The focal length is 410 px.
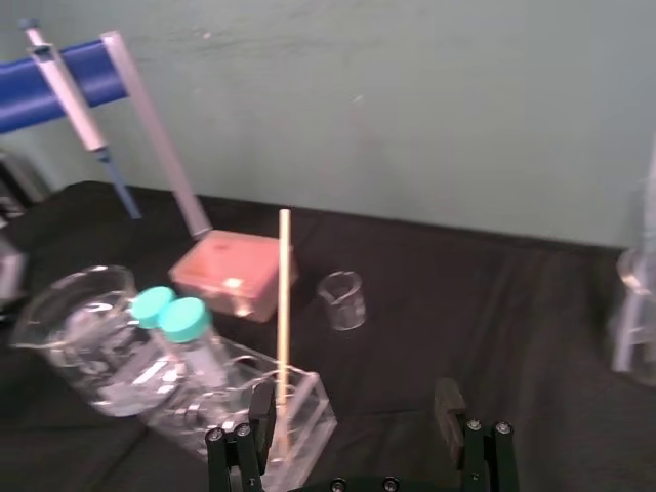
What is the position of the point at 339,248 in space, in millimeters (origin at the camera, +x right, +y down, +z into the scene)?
(10, -5, 524)

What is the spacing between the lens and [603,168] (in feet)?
2.128

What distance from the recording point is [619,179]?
2.125 feet

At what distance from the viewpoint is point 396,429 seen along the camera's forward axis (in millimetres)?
331

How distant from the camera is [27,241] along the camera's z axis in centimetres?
69.7

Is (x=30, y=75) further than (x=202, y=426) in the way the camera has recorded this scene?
Yes

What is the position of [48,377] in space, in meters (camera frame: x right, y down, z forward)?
(-0.315, 0.139, 0.445)

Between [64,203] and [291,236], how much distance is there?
52.7 cm

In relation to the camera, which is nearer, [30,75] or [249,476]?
[249,476]

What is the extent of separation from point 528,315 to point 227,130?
2.629ft

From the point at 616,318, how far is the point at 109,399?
1.461 ft

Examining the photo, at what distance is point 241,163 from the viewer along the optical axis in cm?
101.1

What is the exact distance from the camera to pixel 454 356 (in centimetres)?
37.3

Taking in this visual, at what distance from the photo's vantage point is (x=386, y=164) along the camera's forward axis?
82.8 cm

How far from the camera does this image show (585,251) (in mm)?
437

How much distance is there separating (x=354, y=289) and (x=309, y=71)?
53.9 centimetres

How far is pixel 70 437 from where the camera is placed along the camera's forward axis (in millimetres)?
379

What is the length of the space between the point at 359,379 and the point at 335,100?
581 mm

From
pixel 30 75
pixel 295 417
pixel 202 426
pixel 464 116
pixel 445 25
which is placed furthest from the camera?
pixel 464 116

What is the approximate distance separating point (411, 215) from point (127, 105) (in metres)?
0.795

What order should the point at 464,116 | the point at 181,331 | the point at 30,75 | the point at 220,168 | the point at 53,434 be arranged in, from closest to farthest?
the point at 181,331 → the point at 53,434 → the point at 30,75 → the point at 464,116 → the point at 220,168

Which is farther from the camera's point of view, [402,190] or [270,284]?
[402,190]

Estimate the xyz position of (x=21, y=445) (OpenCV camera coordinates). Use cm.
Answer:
(-29.8, 18.5, 38.4)
